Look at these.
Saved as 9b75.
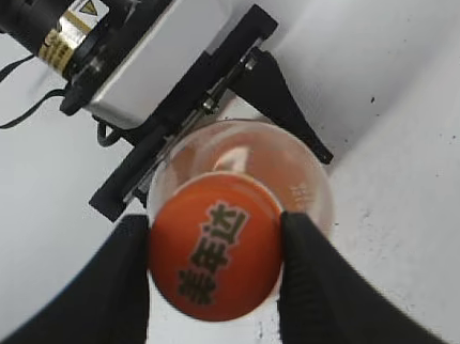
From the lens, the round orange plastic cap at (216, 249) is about 0.104 meters away.
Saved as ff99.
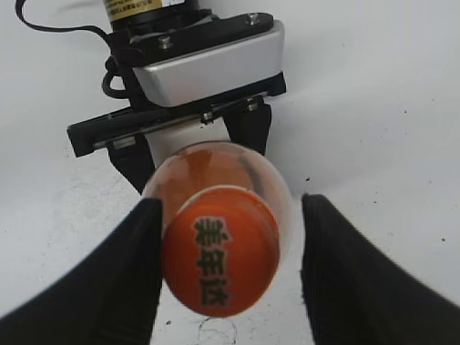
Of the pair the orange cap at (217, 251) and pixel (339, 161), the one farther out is pixel (339, 161).
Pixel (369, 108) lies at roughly 0.355 meters from the camera.
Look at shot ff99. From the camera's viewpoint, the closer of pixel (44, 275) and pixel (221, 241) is pixel (221, 241).
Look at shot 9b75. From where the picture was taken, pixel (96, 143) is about 0.362 meters away.
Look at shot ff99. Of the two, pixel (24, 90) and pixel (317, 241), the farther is pixel (24, 90).
